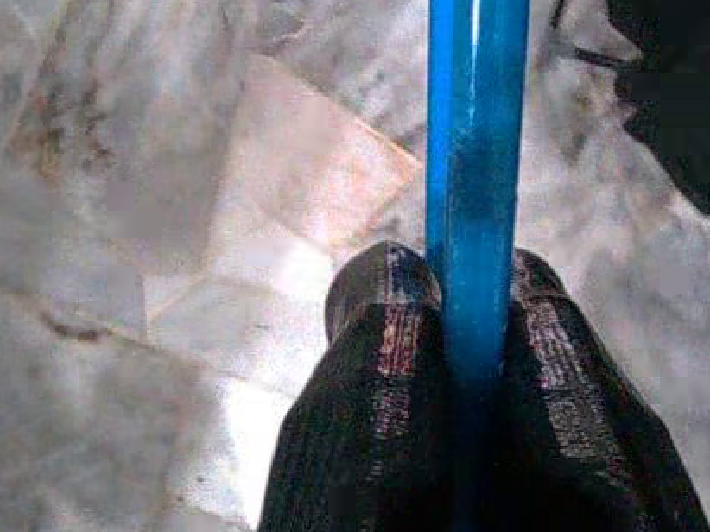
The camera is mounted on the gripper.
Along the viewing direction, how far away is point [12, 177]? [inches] About 36.3 in.
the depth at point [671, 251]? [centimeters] I'd estimate 89.7 cm.
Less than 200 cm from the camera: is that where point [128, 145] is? yes
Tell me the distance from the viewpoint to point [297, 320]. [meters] Close to 0.842 m.
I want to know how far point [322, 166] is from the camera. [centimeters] 94.2 cm.
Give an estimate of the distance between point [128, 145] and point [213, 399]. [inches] 14.7 in or so.
